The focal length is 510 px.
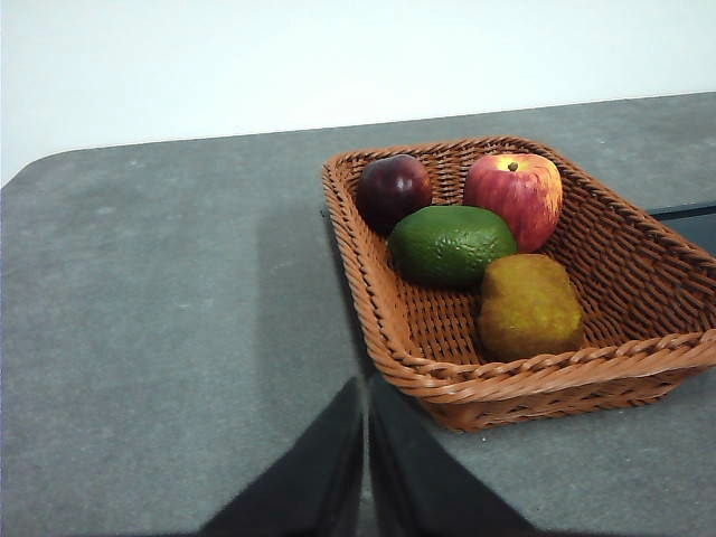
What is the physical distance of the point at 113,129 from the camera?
65.3 centimetres

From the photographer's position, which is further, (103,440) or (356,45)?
(356,45)

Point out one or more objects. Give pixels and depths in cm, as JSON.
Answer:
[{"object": "dark plum", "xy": [393, 190], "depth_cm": 38.3}, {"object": "red-yellow apple", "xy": [516, 197], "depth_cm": 34.6}, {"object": "wicker basket", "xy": [386, 324], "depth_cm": 23.2}, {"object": "green fruit", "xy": [452, 244], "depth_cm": 31.7}, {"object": "kiwi", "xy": [530, 305], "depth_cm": 26.0}]

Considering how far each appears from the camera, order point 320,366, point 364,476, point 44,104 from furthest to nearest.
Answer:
point 44,104
point 320,366
point 364,476

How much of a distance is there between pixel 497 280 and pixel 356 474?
0.627ft

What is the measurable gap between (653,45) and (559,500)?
0.750 m

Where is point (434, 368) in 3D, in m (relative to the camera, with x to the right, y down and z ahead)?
(0.028, 0.041, 0.210)

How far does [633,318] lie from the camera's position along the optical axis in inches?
12.04

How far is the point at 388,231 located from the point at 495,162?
9.8cm

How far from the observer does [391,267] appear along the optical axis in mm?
366

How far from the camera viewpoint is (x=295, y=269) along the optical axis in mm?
399

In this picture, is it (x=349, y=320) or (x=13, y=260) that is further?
(x=13, y=260)

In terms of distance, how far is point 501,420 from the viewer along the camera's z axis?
0.248 metres

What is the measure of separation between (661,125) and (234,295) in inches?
23.62

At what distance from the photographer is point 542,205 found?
0.348 meters

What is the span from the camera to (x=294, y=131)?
697 mm

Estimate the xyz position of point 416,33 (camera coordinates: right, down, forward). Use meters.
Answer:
(0.065, -0.309, 0.667)

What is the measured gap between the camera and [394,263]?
360mm
